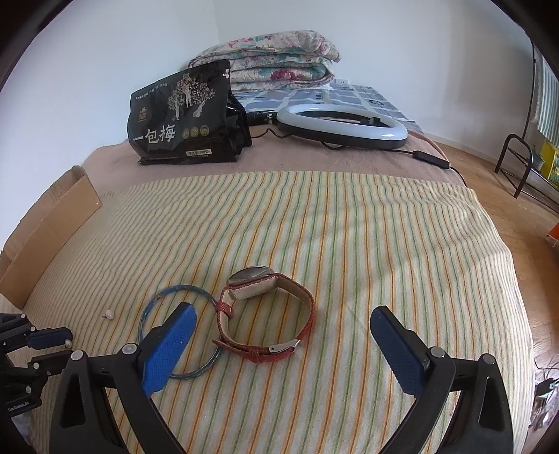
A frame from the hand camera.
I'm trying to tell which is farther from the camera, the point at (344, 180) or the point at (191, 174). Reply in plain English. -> The point at (191, 174), by depth.
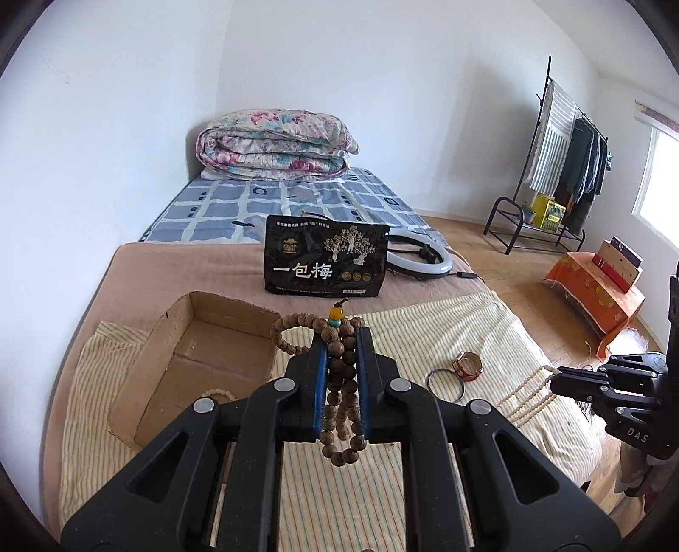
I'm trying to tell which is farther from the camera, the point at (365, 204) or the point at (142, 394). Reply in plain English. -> The point at (365, 204), by depth.
